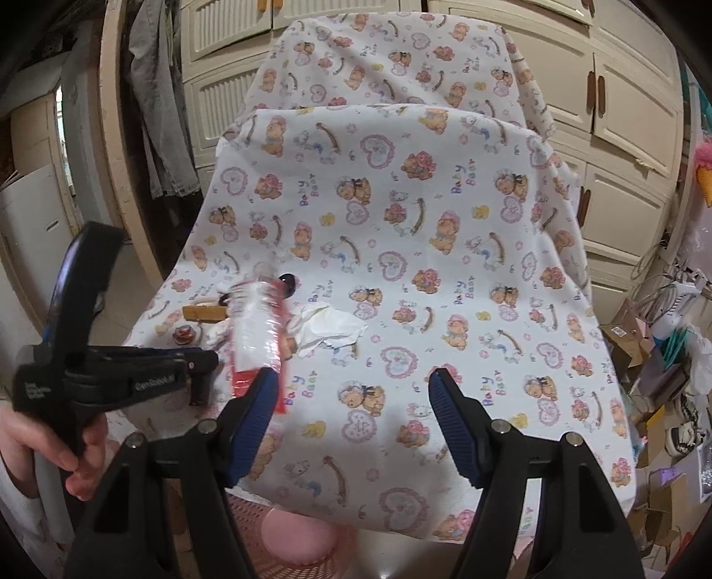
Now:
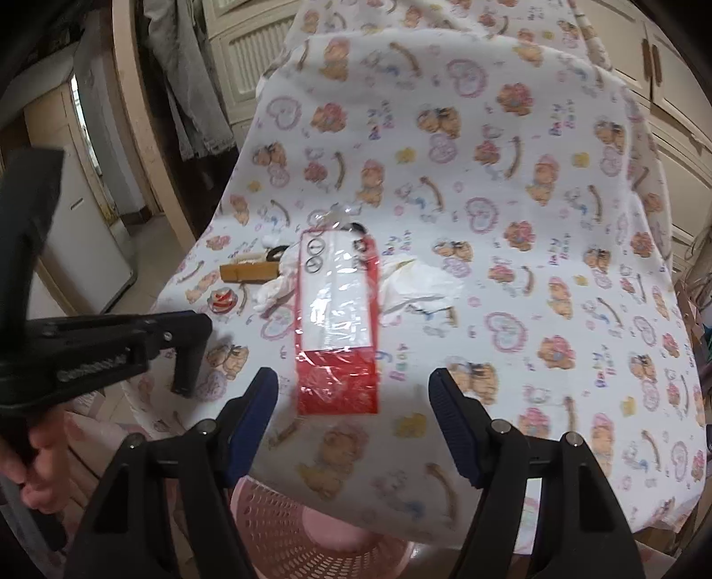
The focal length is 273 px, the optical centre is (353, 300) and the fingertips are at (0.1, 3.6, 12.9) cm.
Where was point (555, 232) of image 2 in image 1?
[460, 276]
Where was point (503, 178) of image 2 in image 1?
[410, 234]
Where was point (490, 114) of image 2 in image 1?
[396, 181]
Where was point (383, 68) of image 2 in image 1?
[310, 146]
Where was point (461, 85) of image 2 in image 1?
[372, 158]
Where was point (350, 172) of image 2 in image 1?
[285, 232]
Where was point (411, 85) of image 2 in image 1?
[332, 160]
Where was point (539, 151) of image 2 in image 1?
[441, 208]
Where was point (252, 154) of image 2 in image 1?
[209, 214]
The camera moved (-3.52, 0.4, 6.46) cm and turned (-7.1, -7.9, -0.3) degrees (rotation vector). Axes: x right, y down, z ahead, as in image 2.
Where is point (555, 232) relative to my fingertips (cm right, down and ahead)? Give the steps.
Match in image 1: (460, 276)
Lens distortion: too large to triangulate
Depth ≈ 20.7 cm
Right of the camera ≈ 19.7 cm
Down from the camera ≈ -6.6 cm
Offset = (right, down, depth) - fingertips = (19.7, -6.6, 20.7) - (0.1, 3.6, 12.9) = (19.6, -10.2, 7.8) cm
Would closing now pinch that exact spot? no
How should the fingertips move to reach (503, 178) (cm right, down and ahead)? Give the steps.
Match in image 1: (410, 234)
Lens distortion: too large to triangulate
Depth ≈ 20.1 cm
Right of the camera ≈ 13.5 cm
Down from the camera ≈ -11.0 cm
Offset = (right, down, depth) - fingertips = (13.5, -11.0, 20.1) - (0.1, 3.6, 12.9) = (13.4, -14.6, 7.2) cm
Would closing now pinch that exact spot? no
